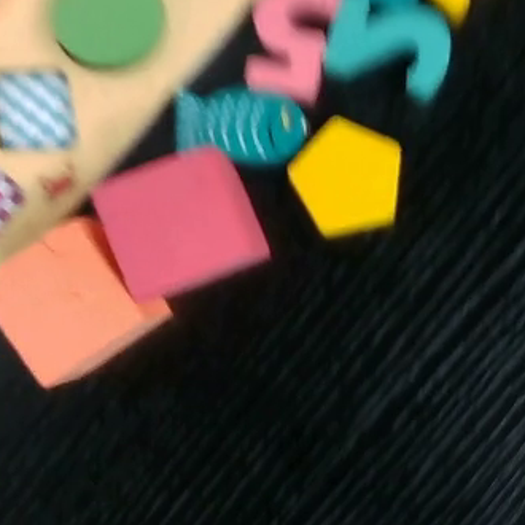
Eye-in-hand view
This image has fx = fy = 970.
Prompt: What's the actual width across the yellow pentagon @ (349, 175)? Use a full sentence.
Response: The yellow pentagon @ (349, 175) measures 3.4cm across.

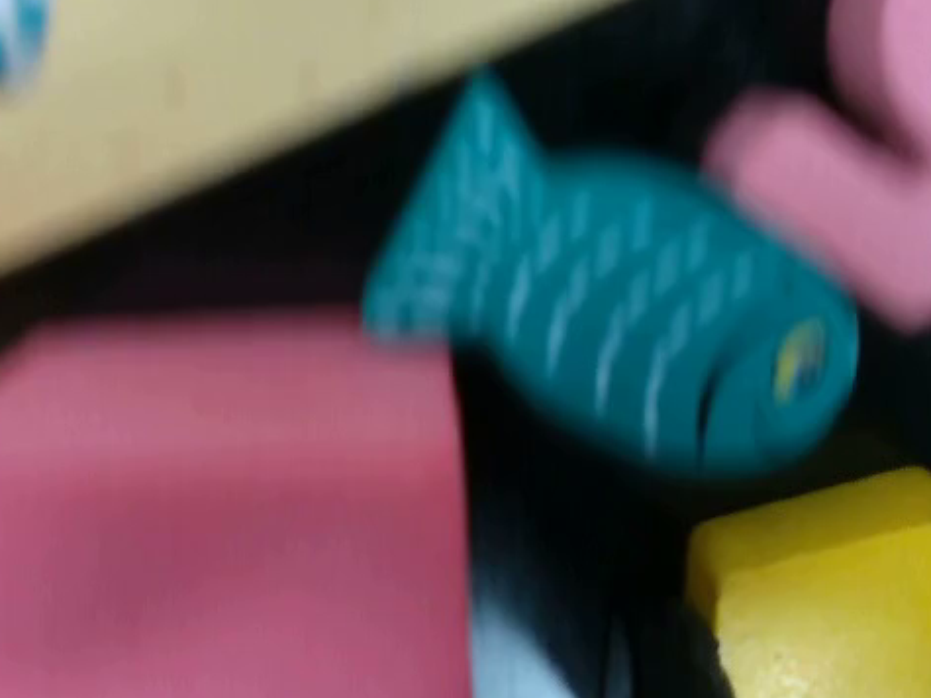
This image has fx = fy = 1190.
Prompt: What's the actual width across the teal fish @ (628, 328)? Use a full sentence.
Response: The teal fish @ (628, 328) measures 2.4cm across.

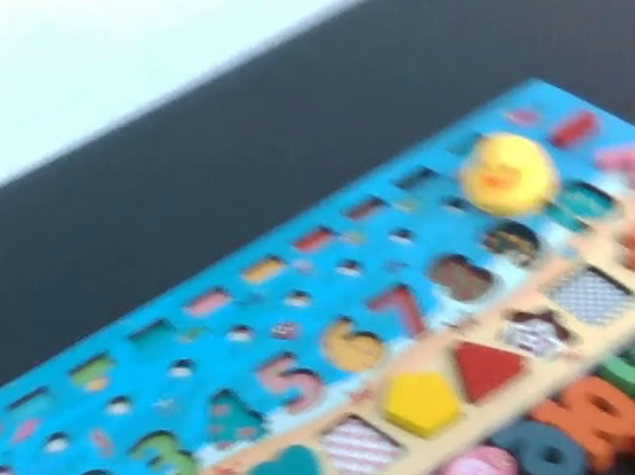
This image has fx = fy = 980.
Prompt: What's the actual width across the flat yellow pentagon @ (421, 403)? Use a full sentence.
Response: The flat yellow pentagon @ (421, 403) measures 3.6cm across.

